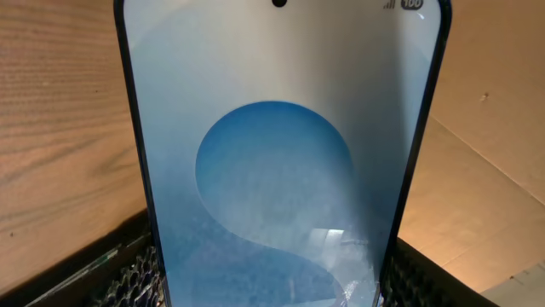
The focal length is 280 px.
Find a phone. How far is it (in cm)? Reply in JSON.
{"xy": [281, 86], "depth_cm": 6.9}
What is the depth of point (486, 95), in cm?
68.9
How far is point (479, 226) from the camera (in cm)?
77.2
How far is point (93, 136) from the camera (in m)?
0.210
